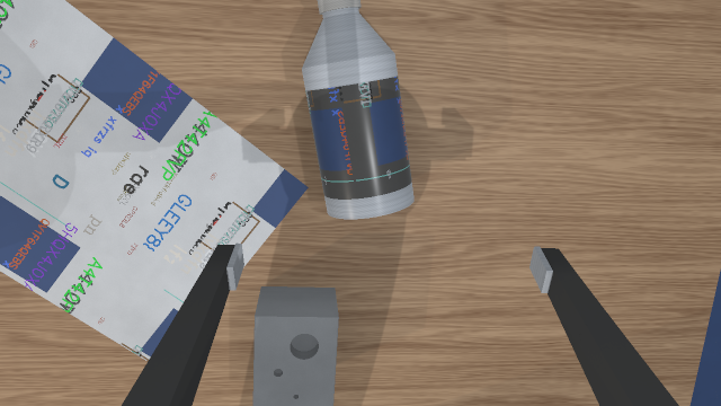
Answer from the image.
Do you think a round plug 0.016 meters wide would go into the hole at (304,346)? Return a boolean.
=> true
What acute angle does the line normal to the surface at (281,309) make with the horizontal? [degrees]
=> ~0 deg
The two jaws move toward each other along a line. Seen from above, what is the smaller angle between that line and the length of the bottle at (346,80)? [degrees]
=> ~80 deg
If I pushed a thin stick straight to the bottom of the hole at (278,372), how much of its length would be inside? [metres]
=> ~0.005 meters
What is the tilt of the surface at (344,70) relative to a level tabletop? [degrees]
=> ~11 deg
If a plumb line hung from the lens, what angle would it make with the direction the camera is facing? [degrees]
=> ~15 deg
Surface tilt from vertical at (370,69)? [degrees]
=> ~71 deg
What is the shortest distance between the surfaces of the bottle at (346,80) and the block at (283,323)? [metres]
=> ~0.077 meters
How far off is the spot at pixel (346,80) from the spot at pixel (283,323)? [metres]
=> ~0.187 meters
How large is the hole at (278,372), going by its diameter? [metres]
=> ~0.007 meters
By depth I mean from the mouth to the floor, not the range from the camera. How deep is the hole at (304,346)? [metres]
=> ~0.012 meters
